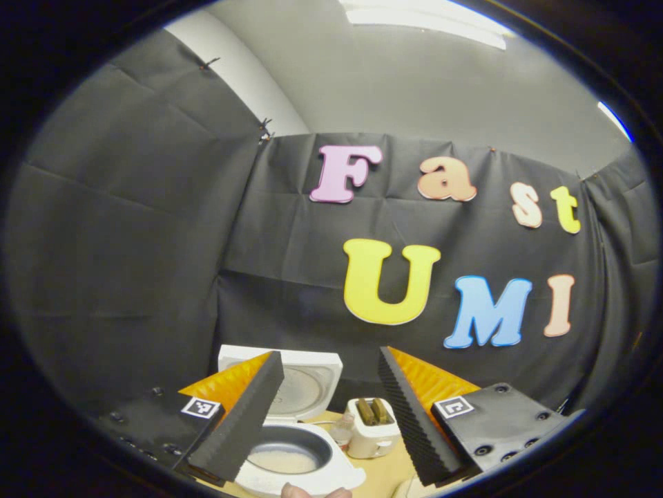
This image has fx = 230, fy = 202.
How far into the scene is the surface at (x=247, y=149), counting from the camera, in mm? Answer in JSON.
Answer:
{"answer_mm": 1022}
how far away is the surface at (x=414, y=109) from the camera in this shot
In mm, please. Answer in JSON.
Answer:
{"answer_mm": 2011}
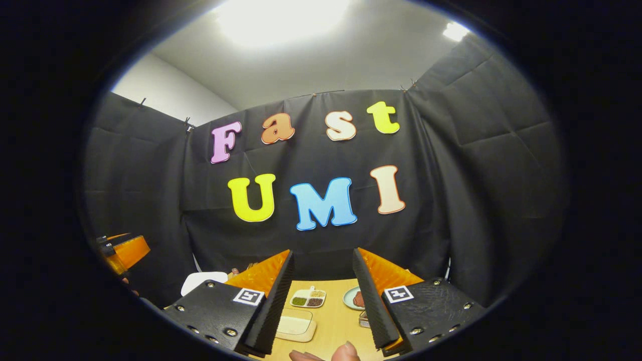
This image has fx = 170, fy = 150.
How far into the scene is the surface at (x=254, y=139), counting from the camera, in mm? Answer in JSON.
Answer:
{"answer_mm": 1001}
how far away is the surface at (x=352, y=306) from the camera in this shot
In mm, please. Answer in JSON.
Answer:
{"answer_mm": 501}
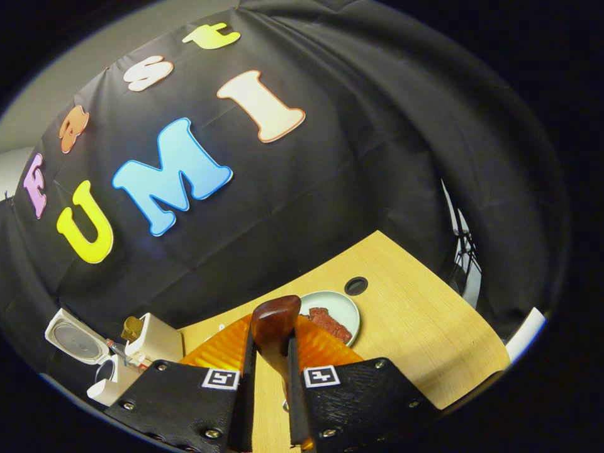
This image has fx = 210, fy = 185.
How far into the scene is the surface at (x=331, y=203), counting from the camera, in mm? Answer in JSON.
Answer:
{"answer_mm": 635}
how far away is the surface at (x=362, y=335) from the camera in this shot
In mm, please. Answer in JSON.
Answer:
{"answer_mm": 311}
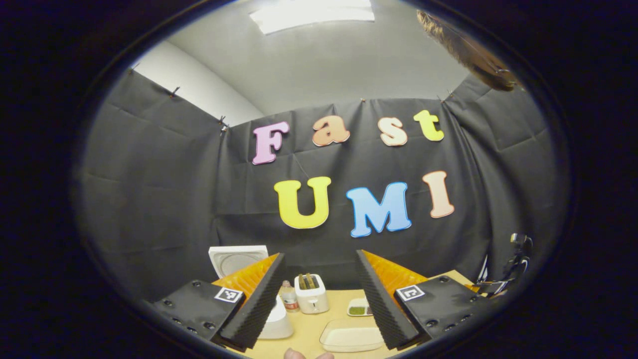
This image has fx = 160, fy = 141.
How far into the scene is the surface at (x=292, y=174), counting from the camera, in mm? Answer in JSON.
Answer:
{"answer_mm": 1038}
how far away is the surface at (x=282, y=183) from the camera in this shot
In mm, please. Answer in JSON.
Answer:
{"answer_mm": 1019}
